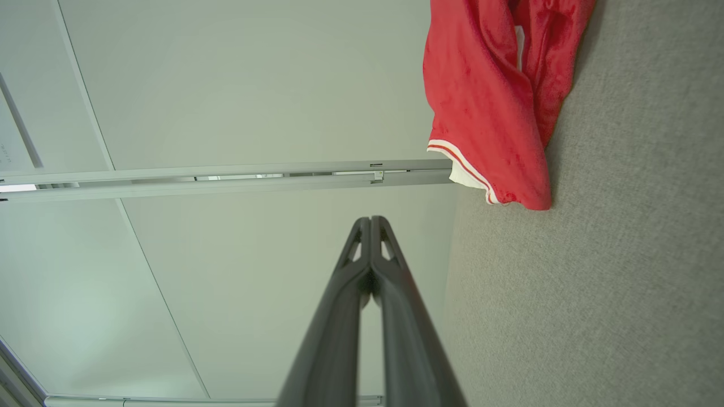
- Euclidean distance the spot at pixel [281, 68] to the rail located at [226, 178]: 31.0cm
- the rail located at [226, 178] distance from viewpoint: 72.5cm
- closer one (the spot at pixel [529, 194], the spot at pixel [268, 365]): The spot at pixel [529, 194]
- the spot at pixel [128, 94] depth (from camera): 63.1cm
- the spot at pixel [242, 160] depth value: 71.8cm
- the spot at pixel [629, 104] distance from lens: 13.5cm
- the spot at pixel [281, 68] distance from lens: 64.9cm
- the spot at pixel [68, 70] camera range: 59.6cm
